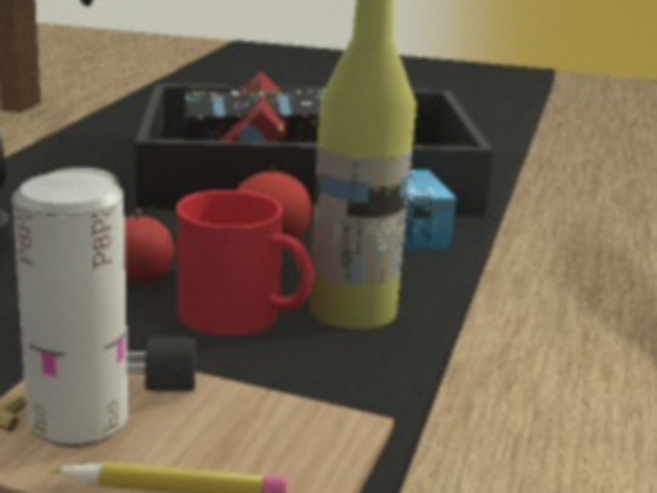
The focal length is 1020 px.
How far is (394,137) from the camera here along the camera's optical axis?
2.665 ft

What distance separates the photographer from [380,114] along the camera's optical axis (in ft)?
2.624

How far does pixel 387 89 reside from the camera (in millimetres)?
802

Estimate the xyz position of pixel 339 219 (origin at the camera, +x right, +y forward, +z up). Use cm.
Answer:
(0.9, 83.6, 2.2)

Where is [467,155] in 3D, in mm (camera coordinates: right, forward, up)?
(146, 1109, 96)

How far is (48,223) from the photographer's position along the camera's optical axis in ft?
1.523

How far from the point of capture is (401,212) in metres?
0.850

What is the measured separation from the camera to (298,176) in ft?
3.622

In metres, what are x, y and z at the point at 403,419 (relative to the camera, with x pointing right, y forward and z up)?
(0.053, 0.742, -0.124)

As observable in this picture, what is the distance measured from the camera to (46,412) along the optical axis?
505mm

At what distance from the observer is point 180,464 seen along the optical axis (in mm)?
509

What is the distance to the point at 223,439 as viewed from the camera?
533 mm
